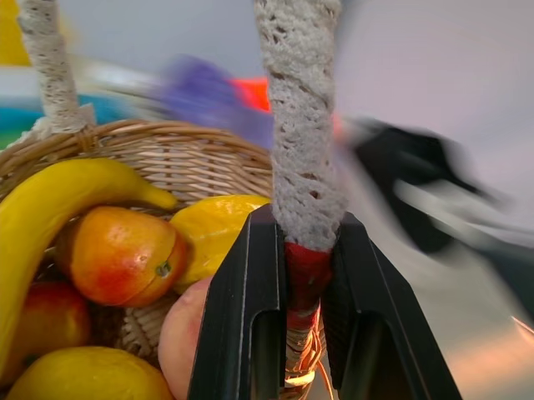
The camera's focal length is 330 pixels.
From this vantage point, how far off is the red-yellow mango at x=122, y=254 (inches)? Maybe 7.1 inches.
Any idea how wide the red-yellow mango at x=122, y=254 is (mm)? Best guess: 64 millimeters.
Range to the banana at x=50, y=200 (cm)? The depth is 17.0 centimeters.
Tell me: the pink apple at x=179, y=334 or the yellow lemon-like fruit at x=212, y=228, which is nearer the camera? Pretty sure it's the pink apple.
